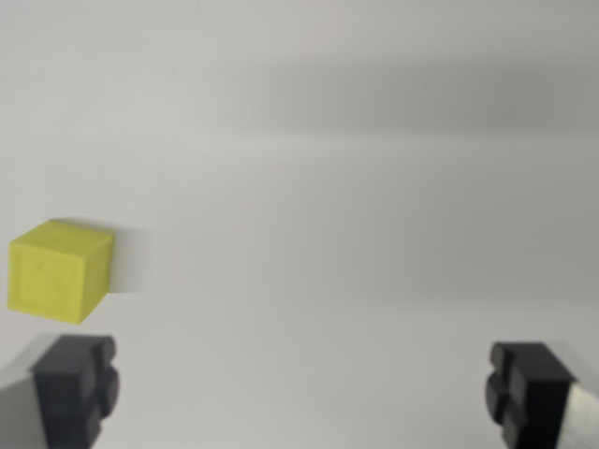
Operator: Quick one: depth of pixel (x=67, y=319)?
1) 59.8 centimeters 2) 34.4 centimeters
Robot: 2
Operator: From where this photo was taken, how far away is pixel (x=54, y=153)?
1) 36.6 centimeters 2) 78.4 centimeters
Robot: 1
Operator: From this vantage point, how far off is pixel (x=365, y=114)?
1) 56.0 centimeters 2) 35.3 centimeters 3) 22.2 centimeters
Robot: 2
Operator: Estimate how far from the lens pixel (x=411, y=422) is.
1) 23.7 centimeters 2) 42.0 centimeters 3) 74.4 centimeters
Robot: 2
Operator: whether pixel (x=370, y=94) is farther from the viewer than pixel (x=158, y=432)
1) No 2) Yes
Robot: 1
